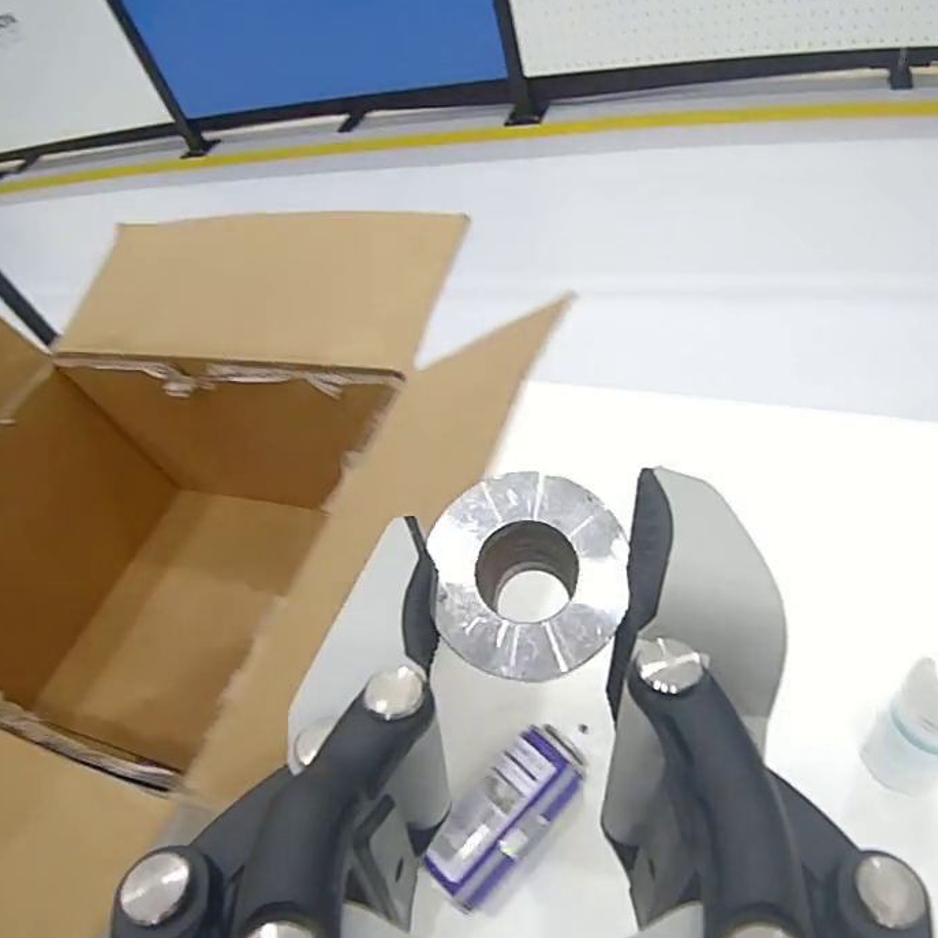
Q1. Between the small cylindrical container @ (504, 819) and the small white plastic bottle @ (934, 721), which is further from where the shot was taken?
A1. small cylindrical container

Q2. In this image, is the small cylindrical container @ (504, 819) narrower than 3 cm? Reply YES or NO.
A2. NO.

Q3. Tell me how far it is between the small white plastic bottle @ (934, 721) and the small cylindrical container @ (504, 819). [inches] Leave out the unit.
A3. 8.1

